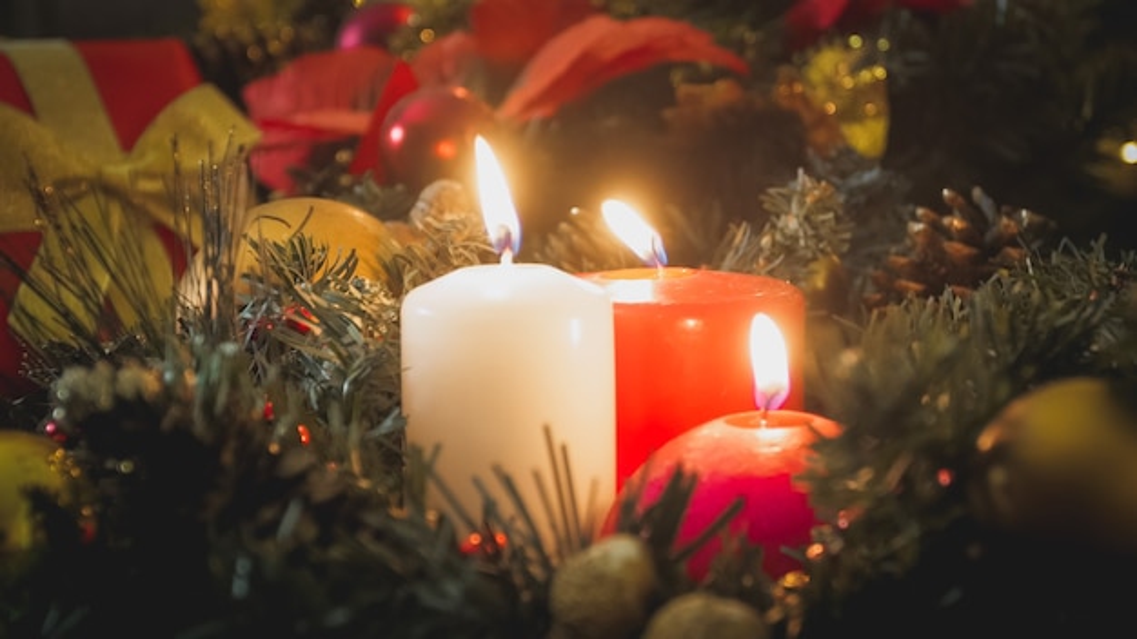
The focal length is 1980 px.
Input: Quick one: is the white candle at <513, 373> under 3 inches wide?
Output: yes
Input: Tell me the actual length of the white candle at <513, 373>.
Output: I'd say 4.3 inches.
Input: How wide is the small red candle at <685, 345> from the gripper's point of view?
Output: Somewhere near 2.8 inches.
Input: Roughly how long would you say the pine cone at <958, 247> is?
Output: 2.7 inches or so.
